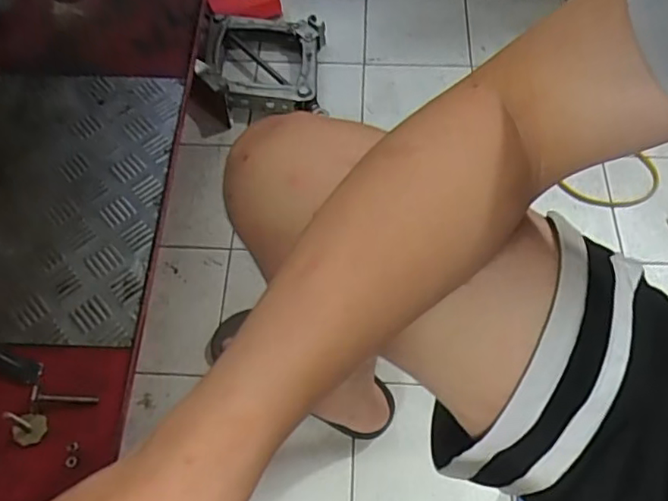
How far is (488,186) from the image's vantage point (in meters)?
0.269

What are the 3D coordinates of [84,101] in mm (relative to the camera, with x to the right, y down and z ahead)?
(-335, -201, 789)

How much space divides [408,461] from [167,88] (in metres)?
0.593

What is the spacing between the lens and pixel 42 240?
2.284 ft

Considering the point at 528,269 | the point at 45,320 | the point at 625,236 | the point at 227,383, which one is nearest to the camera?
the point at 227,383

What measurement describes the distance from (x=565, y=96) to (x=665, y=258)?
2.418 feet

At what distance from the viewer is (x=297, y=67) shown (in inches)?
42.43

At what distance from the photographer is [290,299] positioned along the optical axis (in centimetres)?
24.7

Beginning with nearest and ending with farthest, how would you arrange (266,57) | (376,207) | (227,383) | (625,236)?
(227,383) → (376,207) → (625,236) → (266,57)

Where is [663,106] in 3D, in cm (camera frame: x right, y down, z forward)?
(14.2, -6.2, 25.2)

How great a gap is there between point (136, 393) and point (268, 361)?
2.048ft

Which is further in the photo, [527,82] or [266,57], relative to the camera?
[266,57]

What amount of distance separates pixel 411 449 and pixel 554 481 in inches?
15.58

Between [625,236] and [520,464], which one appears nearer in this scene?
[520,464]

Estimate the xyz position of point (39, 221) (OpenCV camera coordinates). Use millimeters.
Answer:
(-353, -35, 704)

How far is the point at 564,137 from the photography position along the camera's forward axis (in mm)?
278

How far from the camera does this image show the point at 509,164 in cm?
27.8

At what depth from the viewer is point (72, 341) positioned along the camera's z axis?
648 millimetres

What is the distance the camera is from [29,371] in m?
0.623

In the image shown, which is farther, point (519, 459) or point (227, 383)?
point (519, 459)

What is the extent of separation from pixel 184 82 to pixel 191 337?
35.7cm

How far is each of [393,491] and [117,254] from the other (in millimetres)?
449

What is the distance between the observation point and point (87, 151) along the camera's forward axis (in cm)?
75.7
